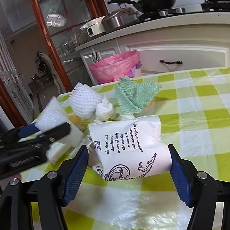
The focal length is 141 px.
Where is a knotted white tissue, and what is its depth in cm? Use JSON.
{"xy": [105, 110], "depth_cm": 32.8}
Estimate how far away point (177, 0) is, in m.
0.802
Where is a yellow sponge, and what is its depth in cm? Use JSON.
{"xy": [77, 120], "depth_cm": 30.7}
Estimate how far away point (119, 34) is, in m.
0.711
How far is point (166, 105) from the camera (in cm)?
32.4
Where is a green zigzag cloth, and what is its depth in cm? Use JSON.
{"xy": [136, 94], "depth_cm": 32.1}
